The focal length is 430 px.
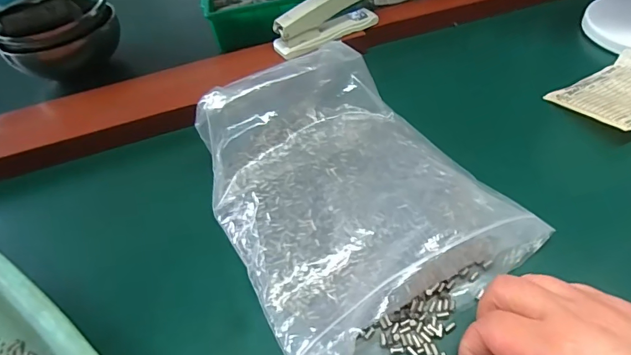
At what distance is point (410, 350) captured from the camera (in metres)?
0.26

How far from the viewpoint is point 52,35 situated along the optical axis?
1.606 ft

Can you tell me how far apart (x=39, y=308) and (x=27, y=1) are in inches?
15.50

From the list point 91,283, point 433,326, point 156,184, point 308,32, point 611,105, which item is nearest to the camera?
point 433,326

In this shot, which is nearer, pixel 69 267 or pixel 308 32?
pixel 308 32

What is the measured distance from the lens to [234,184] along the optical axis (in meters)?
0.35

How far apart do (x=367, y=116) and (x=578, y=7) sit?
311mm

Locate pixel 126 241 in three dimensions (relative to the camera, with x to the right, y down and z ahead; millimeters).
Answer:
(-287, 97, 667)

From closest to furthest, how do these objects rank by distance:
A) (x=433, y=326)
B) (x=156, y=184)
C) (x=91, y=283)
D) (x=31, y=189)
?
(x=433, y=326)
(x=31, y=189)
(x=91, y=283)
(x=156, y=184)

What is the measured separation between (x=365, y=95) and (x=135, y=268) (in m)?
0.48

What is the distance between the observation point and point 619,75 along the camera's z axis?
1.298ft

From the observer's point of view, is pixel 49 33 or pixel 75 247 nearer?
pixel 49 33

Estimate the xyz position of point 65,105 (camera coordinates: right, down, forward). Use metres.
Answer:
(-0.330, -0.096, 0.580)

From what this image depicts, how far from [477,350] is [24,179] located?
0.54m

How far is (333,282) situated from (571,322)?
0.14 meters

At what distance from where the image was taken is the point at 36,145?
0.55 m

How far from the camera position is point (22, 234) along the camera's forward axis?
0.53 metres

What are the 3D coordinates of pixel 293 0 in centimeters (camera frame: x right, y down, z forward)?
(-2.7, -22.0, 53.0)

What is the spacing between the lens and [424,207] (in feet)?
1.07

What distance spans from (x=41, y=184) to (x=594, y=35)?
0.68m

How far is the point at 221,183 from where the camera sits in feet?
1.15

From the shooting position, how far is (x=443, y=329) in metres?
0.26

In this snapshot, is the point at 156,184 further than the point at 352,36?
Yes
